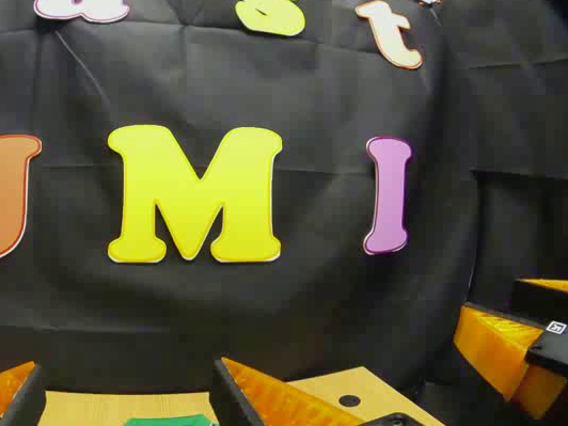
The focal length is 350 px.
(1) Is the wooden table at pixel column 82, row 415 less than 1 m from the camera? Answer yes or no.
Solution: yes
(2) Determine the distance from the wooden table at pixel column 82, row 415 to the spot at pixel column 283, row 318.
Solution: 0.469 m
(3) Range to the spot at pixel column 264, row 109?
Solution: 0.692 m
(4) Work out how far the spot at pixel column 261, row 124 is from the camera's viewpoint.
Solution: 0.685 m
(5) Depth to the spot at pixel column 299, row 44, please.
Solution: 0.759 m
